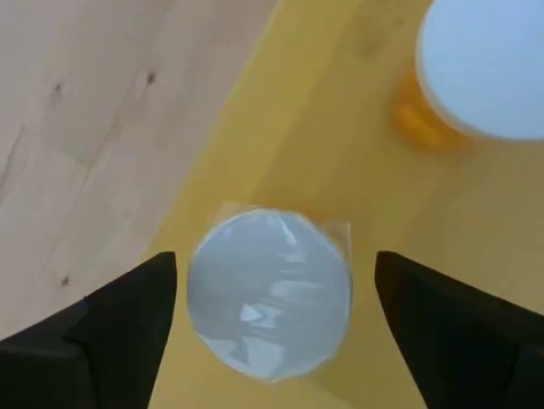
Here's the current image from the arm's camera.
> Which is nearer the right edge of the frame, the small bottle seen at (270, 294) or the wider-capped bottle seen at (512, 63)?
The wider-capped bottle
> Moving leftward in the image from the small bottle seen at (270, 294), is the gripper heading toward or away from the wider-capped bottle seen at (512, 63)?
Away from
